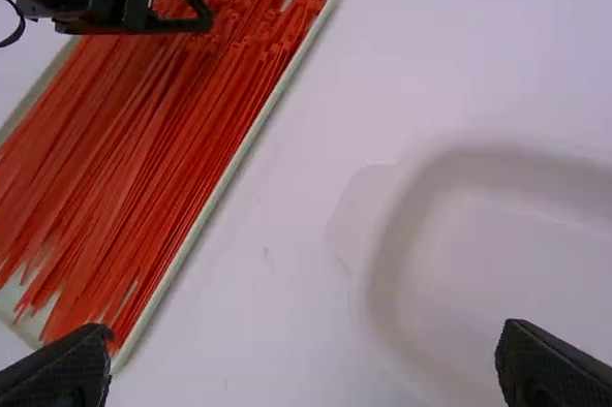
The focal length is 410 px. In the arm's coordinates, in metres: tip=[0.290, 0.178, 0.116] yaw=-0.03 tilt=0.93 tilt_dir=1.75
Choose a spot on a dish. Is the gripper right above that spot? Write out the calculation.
Dish: pixel (488, 255)
Spot straight below the gripper: (382, 372)
Error right in the image ~ 0.066 m
Error up in the image ~ 0.060 m
Image right, in the arm's axes = (cos(yaw), sin(yaw)) = (cos(-0.03), sin(-0.03)) = (1.000, -0.030)
Image up, in the arm's axes = (-sin(yaw), cos(yaw)) = (0.030, 1.000)
Move = error right * image right + error up * image up = 0.066 * (1.000, -0.030) + 0.060 * (0.030, 1.000) = (0.068, 0.058) m
Goal = tip + move = (0.290, 0.178) + (0.068, 0.058) = (0.358, 0.236) m
Distance to move = sqrt(0.068**2 + 0.058**2) = 0.089 m
Lined up (within 0.02 m)? 0.089 >= 0.02, so no
